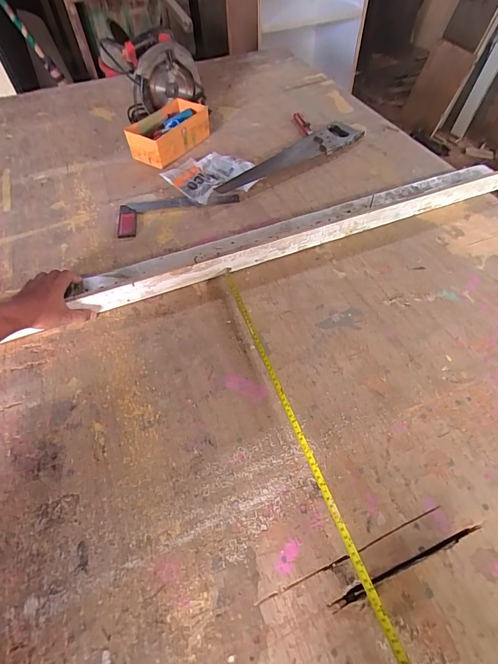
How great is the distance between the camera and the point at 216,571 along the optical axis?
0.465 meters

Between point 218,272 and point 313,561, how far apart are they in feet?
1.767

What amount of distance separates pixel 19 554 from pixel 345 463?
0.463 meters

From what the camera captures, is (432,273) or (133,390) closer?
(133,390)

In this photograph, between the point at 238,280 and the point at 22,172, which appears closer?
the point at 238,280

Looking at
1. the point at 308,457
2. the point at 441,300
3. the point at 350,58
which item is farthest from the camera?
the point at 350,58

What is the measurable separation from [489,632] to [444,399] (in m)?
0.301

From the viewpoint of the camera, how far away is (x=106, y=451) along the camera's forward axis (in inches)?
22.00

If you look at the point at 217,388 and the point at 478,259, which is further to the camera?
the point at 478,259

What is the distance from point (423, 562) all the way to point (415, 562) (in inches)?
0.45

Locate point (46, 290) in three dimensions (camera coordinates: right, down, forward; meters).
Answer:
(-0.368, -0.075, 0.658)

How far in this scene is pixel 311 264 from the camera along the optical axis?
798 mm

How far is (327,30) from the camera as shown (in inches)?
74.56

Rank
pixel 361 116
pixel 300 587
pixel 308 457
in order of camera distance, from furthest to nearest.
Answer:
1. pixel 361 116
2. pixel 308 457
3. pixel 300 587

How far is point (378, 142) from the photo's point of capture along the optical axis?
1.112 m

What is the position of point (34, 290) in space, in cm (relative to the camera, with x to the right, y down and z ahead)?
(-38.8, -7.6, 65.3)

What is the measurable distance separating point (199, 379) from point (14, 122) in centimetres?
129.8

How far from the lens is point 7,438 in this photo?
0.577 meters

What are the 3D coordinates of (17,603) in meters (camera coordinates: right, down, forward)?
(-0.288, 0.337, 0.450)

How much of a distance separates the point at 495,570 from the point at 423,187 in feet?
2.730

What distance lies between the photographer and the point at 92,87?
143.6 centimetres

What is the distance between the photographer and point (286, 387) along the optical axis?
0.618 m

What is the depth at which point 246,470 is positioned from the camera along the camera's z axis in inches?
21.16
